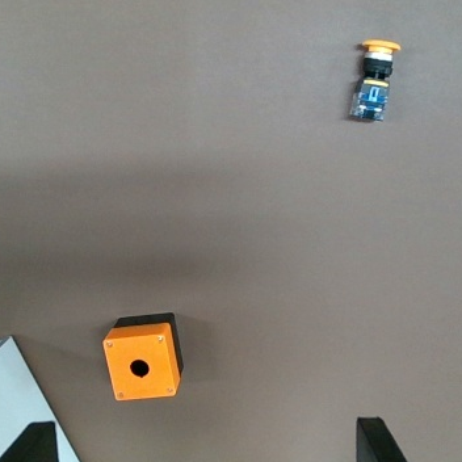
Looking down the gripper's axis, the fingertips are behind the orange cube at <143, 360> by sixteen inches.
Compared with the fingertips, the orange cube at <143, 360> sits off to the side by four inches to the left.
